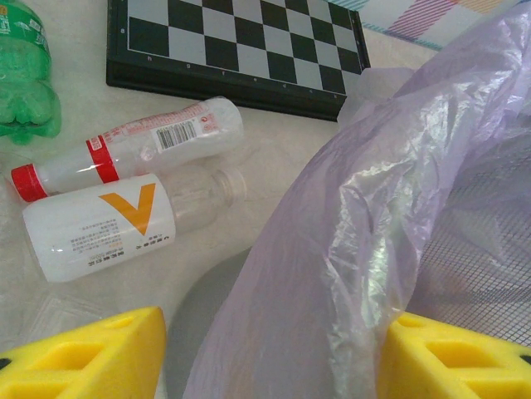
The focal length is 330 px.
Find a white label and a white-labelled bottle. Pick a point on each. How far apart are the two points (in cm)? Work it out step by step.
White label: pixel (87, 230), depth ≈ 23.6 cm
White-labelled bottle: pixel (153, 145), depth ≈ 29.0 cm
Gap in the image plane ≈ 7.8 cm
Depth gap = 29.0 - 23.6 = 5.4 cm
Straight-line distance = √(gap in the image plane² + depth gap²) = √(7.8² + 5.4²) = 9.5 cm
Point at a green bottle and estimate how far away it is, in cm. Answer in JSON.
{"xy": [30, 107], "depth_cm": 25.8}
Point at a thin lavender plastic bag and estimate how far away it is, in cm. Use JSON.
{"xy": [327, 278], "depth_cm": 6.4}
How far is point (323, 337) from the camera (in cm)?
6.2
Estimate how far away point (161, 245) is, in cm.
27.9
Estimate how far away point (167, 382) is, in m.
0.290
